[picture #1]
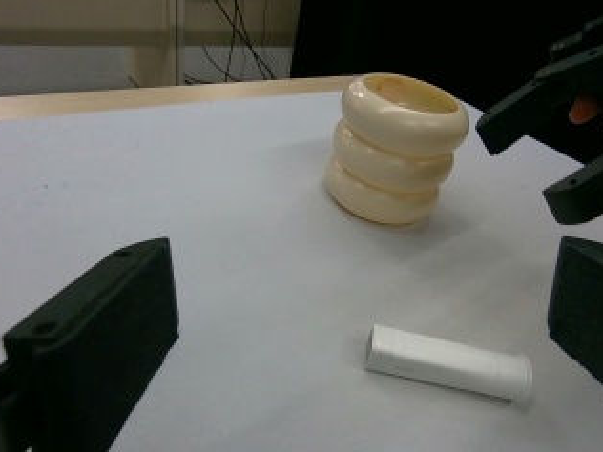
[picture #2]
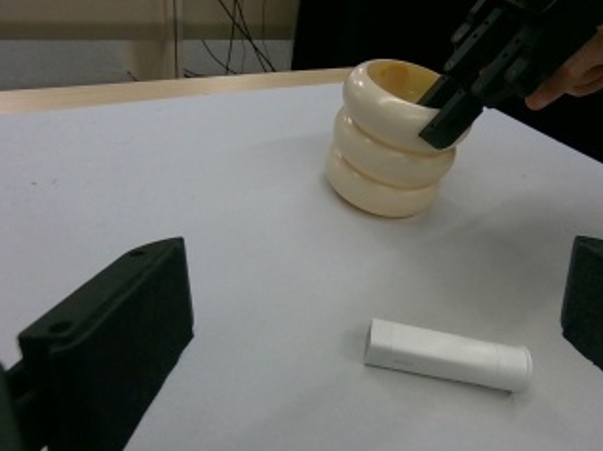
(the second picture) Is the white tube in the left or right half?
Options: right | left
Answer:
right
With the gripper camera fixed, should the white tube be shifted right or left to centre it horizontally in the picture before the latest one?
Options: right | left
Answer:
left
